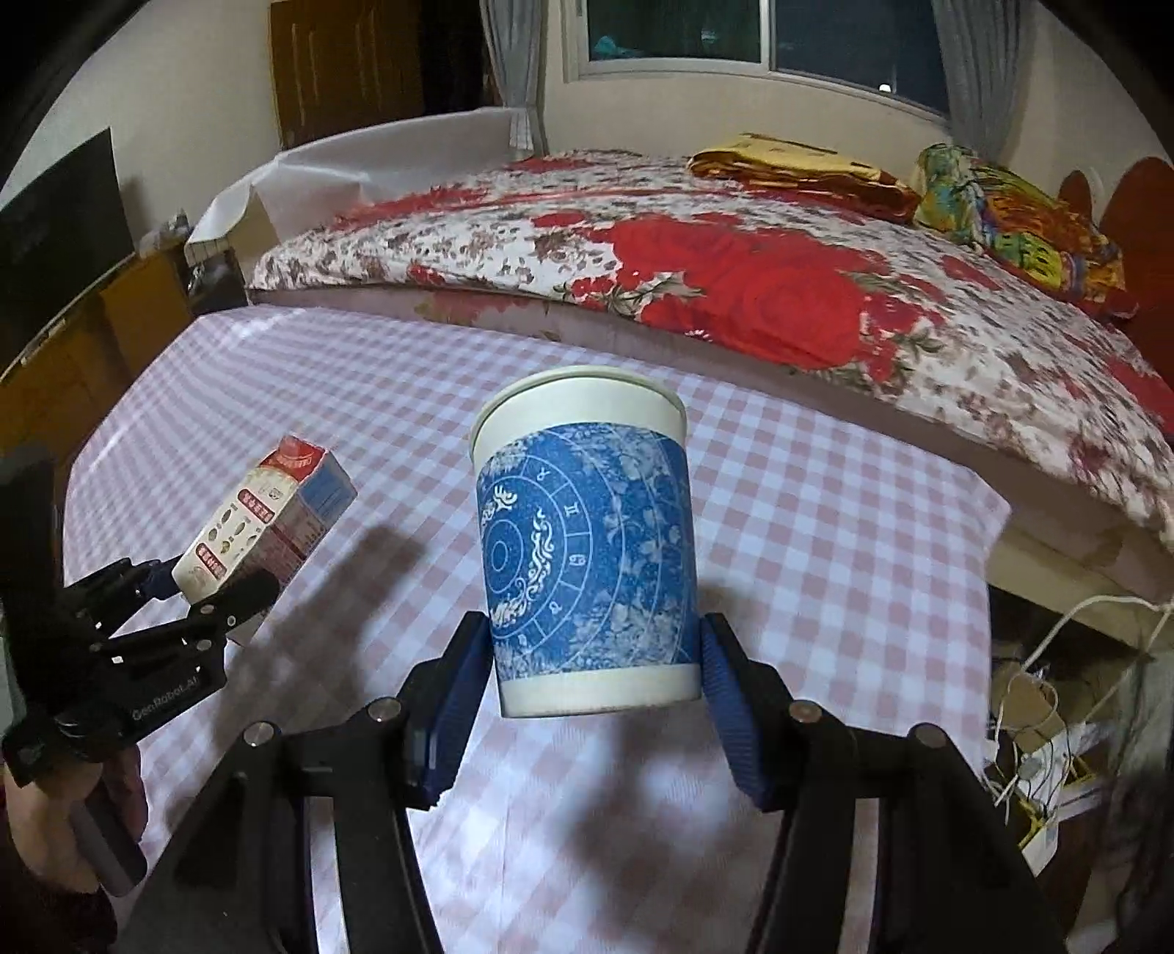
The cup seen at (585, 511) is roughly 54 mm across.
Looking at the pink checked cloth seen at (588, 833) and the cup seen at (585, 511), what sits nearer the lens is the cup.
